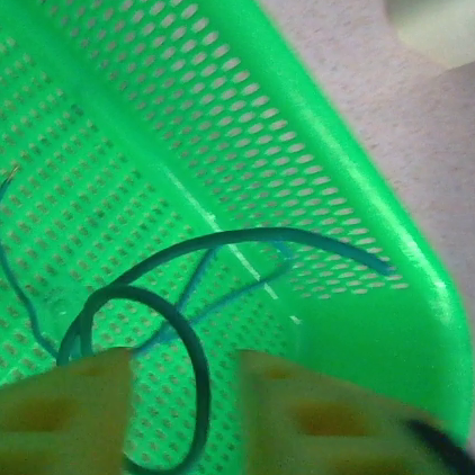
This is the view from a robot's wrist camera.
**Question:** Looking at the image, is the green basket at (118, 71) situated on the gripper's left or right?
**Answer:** Left

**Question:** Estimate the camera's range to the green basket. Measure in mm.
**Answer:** Roughly 227 mm

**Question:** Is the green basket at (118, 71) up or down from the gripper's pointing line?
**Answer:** Up

